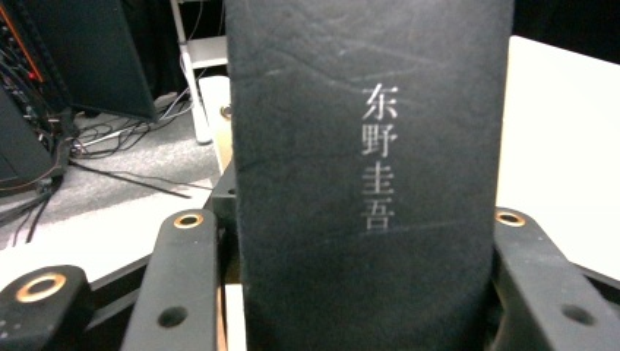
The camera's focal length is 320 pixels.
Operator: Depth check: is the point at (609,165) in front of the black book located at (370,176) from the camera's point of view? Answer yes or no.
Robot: No.
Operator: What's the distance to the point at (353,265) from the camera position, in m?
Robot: 0.062 meters.
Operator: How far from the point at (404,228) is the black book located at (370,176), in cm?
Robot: 1.2 centimeters.
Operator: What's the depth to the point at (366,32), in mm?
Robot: 55 millimeters.
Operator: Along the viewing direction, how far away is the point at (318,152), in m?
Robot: 0.058 meters.
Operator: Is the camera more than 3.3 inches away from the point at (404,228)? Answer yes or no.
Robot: No.
